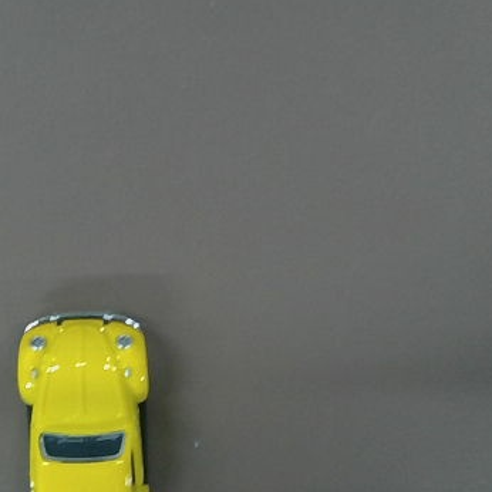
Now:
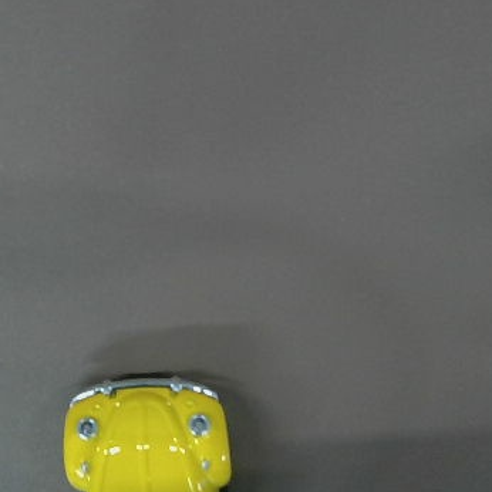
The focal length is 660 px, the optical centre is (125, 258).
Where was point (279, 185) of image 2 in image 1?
[188, 163]
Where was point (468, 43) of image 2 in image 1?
[311, 70]
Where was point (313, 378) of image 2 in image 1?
[214, 322]
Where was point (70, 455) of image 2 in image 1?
[23, 365]
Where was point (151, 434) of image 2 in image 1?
[88, 350]
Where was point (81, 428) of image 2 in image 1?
[33, 342]
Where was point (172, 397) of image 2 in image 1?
[105, 324]
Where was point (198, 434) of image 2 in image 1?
[123, 347]
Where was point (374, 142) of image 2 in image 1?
[253, 135]
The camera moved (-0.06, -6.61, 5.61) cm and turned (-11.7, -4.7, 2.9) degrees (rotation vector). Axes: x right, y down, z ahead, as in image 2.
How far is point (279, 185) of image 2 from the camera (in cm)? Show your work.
In image 1: (188, 163)
Lens distortion: small
Corrected for the turn = (188, 163) rotated by (11.7, 4.7, -2.9) degrees = (239, 12)
Parallax in y = 12 - 185 = -173 px
Pixels from centre = 12 - 258 = -246 px
Depth = (focal length · move down - pixels from centre · move ahead) / parallax = (660 · (-6.61) - (-246) · 5.61) / (-173) = (-4362.6 - (-1380.06)) / (-173) = -2982.54 / (-173) = 17.2 cm
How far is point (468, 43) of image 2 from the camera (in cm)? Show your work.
In image 1: (311, 70)
Lens distortion: small
Corrected for the turn = (311, 70) rotated by (11.7, 4.7, -2.9) degrees = (376, -107)
Parallax in y = -107 - 43 = -150 px
Pixels from centre = -107 - 258 = -365 px
Depth = (focal length · move down - pixels from centre · move ahead) / parallax = (660 · (-6.61) - (-365) · 5.61) / (-150) = (-4362.6 - (-2047.65)) / (-150) = -2314.95 / (-150) = 15.4 cm
